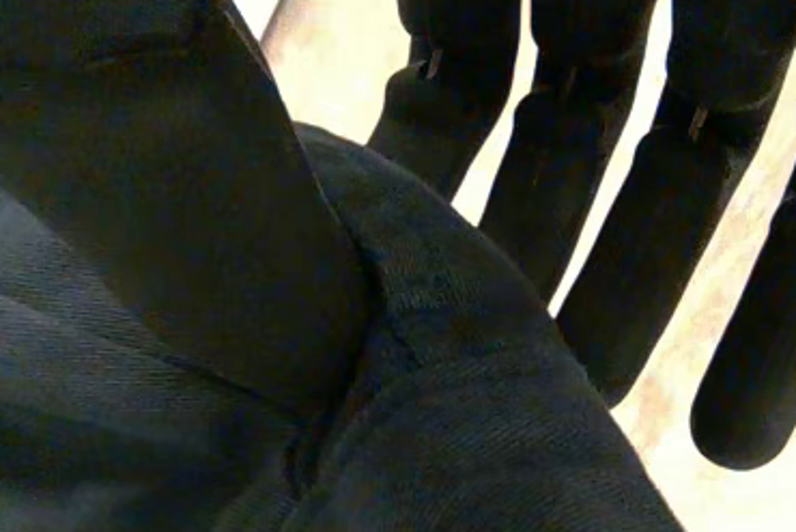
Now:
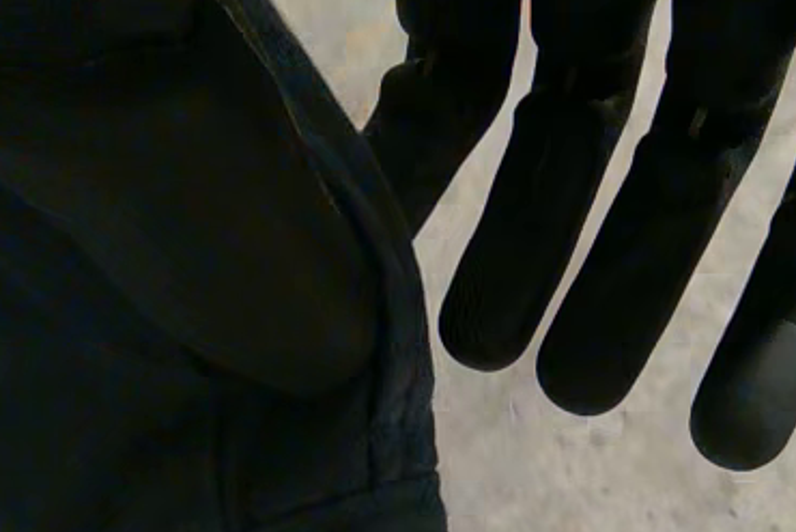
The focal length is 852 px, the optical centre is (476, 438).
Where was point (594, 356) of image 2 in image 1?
moved
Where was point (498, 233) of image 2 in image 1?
moved
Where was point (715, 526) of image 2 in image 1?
out of view
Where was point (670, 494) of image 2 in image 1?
out of view
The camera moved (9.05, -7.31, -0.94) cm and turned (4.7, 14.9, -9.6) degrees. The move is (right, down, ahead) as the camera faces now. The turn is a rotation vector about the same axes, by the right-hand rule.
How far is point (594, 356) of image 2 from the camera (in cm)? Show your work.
Same point in image 1: it moved, so can't triangulate
Depth by eye ≈ 13.5 cm
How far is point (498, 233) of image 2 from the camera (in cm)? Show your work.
Same point in image 1: it moved, so can't triangulate
Depth by eye ≈ 13.6 cm
